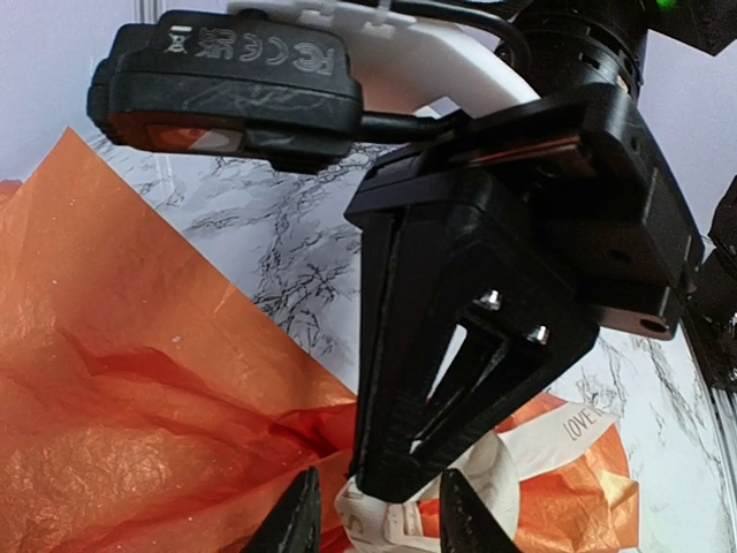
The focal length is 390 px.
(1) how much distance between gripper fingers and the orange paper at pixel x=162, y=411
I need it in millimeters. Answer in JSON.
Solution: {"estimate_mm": 112}
